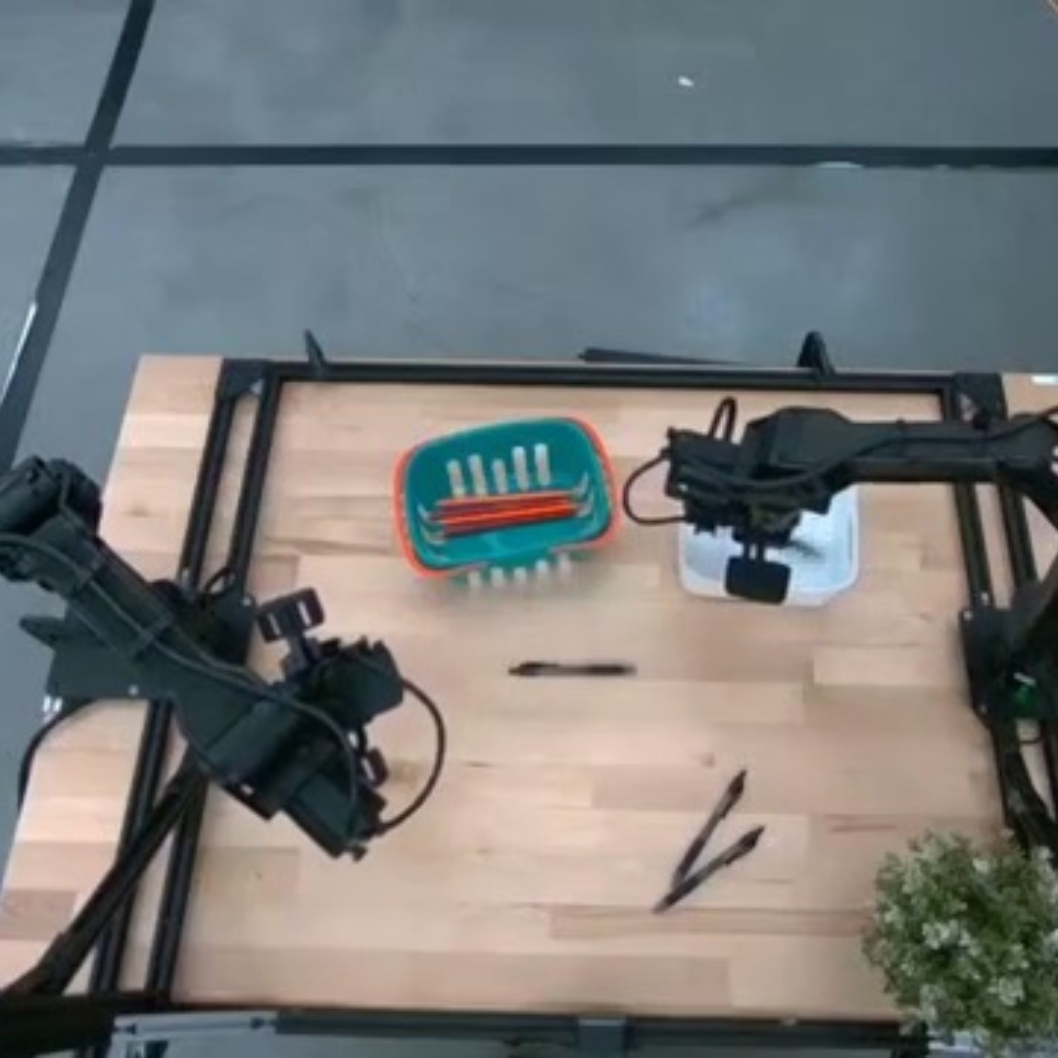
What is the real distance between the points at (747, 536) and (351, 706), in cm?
43.5
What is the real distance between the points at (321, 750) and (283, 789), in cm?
3.6
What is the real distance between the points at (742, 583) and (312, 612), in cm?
41.9
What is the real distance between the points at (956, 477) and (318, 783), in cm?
53.6
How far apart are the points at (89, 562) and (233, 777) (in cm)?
17.5
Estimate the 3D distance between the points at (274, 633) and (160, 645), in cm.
16.1
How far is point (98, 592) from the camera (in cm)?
62.8
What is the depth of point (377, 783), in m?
0.801
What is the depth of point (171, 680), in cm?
62.7
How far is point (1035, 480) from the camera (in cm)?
69.3
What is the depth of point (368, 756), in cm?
79.9
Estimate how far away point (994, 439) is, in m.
0.707
